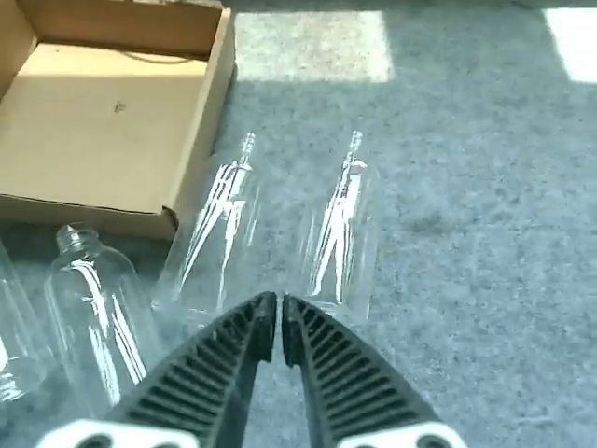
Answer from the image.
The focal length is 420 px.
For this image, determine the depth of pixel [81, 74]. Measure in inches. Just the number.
11.4
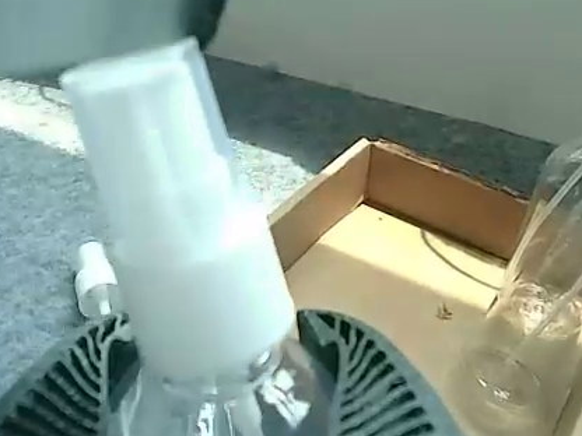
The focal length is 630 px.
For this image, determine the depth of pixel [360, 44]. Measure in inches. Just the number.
18.3
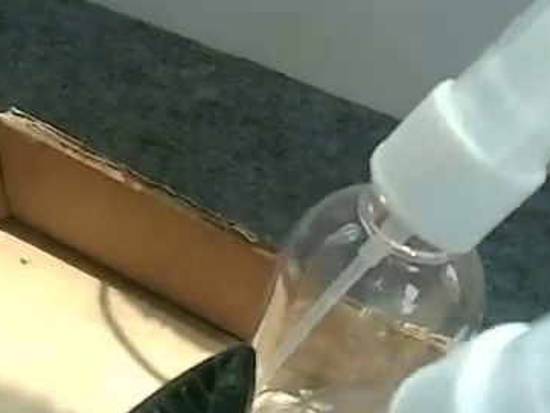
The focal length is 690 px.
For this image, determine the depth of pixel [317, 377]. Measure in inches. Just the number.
5.4
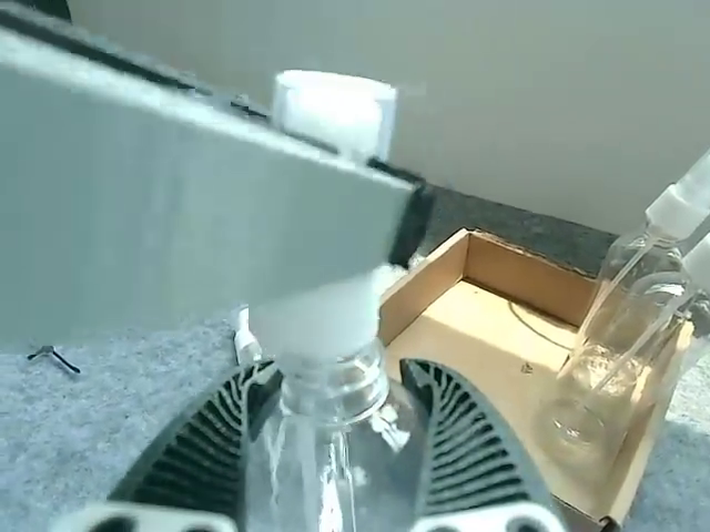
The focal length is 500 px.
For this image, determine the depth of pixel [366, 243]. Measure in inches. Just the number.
3.2
